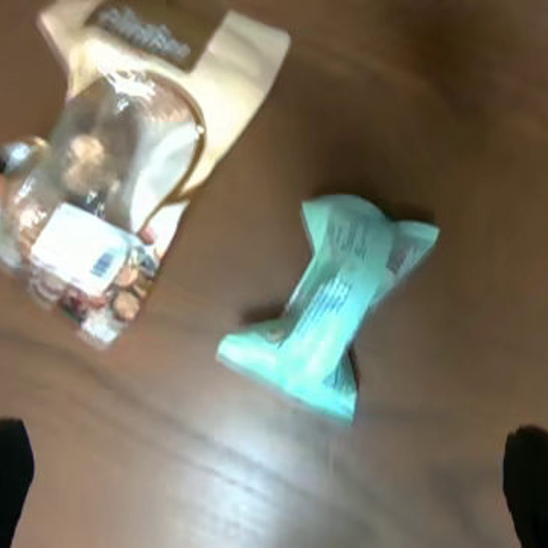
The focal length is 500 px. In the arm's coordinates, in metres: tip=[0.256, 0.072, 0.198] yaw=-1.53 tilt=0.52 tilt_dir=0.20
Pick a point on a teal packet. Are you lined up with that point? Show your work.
Teal packet: pixel (288, 350)
Going straight down, the gripper lands at: (294, 355)
Error right in the picture ≈ -0.004 m
Error up in the picture ≈ 0.002 m
Picture right, in the arm's axes = (cos(yaw), sin(yaw)) = (cos(-1.53), sin(-1.53)) = (0.041, -0.999)
Picture up, in the arm's axes = (-sin(yaw), cos(yaw)) = (0.999, 0.041)
Move = error right · picture right + error up · picture up = -0.004 · (0.041, -0.999) + 0.002 · (0.999, 0.041) = (0.002, 0.004) m
New position = tip + move = (0.256, 0.072) + (0.002, 0.004) = (0.258, 0.076) m
Distance to move = √(0.002² + 0.004²) = 0.004 m
Lined up (within 0.02 m)? 0.004 < 0.02, so yes
